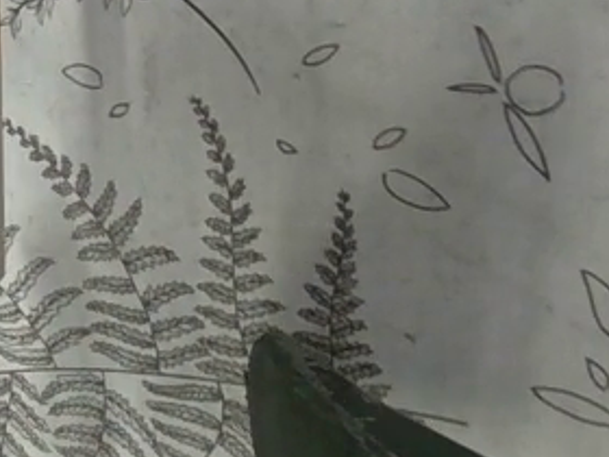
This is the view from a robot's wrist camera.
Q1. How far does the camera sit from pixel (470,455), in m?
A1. 0.100

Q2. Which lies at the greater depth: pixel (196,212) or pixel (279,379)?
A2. pixel (196,212)

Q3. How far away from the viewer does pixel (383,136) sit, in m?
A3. 0.139

